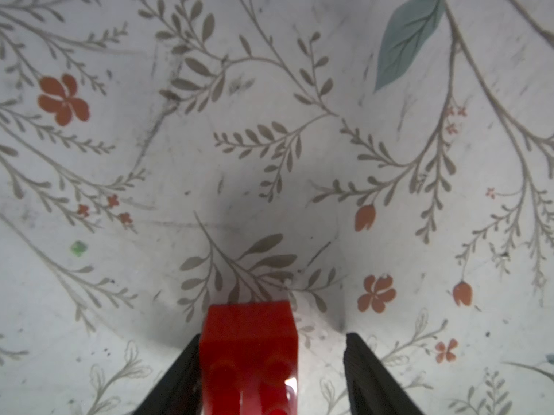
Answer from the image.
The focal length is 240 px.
Question: For this image, determine the depth of point (243, 52). [inches] Round it. Reply in plain English.
Answer: From where the picture was taken, point (243, 52) is about 3 inches away.

Question: Taking depth into account, what's the distance between point (243, 52) and point (104, 279)? [inches] Round it. Reply in plain English.
Answer: Between point (243, 52) and point (104, 279), the distance is 4 inches.

Question: Work out how far point (537, 351) is from point (305, 247). [inches] Round it. Reply in plain English.
Answer: The straight-line distance between point (537, 351) and point (305, 247) is 5 inches.

Question: I'd like the distance from the camera to point (124, 20). [inches] Round it. Reply in plain English.
Answer: Point (124, 20) is at a depth of 3 inches.

Question: Could you check if point (305, 247) is closer to the camera than 8 inches? Answer yes or no.
Answer: yes

Question: Estimate depth: point (537, 351). [inches] Round it. Reply in plain English.
Answer: From the lens, point (537, 351) is about 5 inches away.

Question: Camera distance of point (324, 314)? [inches] Round it. Reply in plain English.
Answer: The camera's distance to point (324, 314) comes out to 4 inches.

